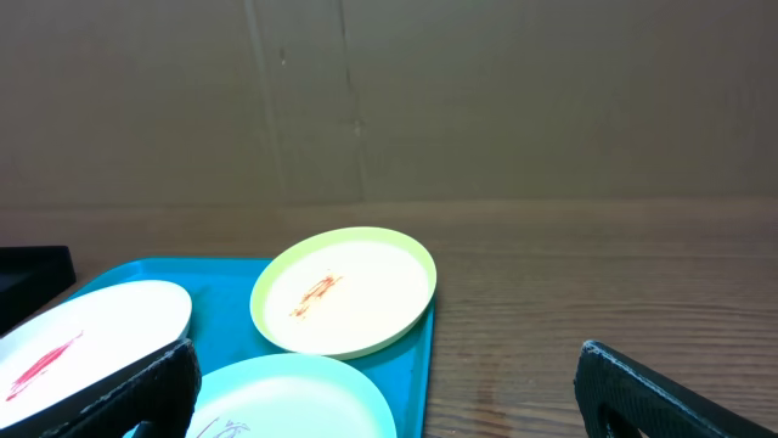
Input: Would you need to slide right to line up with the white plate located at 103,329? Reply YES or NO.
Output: NO
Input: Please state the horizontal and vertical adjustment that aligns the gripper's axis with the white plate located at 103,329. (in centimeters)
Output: Go 29 cm to the left and 20 cm down.
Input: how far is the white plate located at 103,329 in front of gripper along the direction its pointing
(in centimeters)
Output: I'd say 25 cm.
